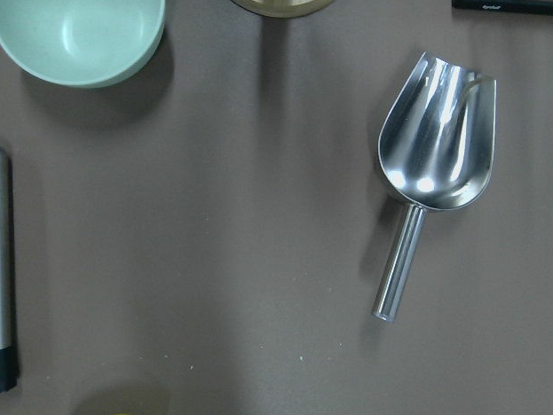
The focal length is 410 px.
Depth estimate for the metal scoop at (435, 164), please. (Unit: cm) 35.5cm
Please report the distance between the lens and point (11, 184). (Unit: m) 0.365m
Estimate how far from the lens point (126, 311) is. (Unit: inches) 14.4in
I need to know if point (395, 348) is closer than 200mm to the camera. No
